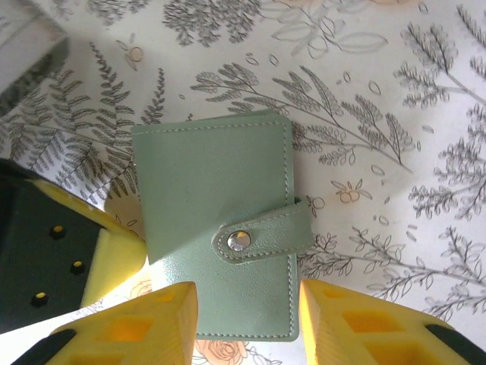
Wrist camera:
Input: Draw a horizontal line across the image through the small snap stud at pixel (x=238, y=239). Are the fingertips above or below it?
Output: below
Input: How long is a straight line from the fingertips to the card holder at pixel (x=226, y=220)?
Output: ~1.9 inches
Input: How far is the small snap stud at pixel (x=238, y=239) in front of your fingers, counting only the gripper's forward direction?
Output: ~1.5 inches
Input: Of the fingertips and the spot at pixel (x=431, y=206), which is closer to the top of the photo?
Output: the spot at pixel (x=431, y=206)
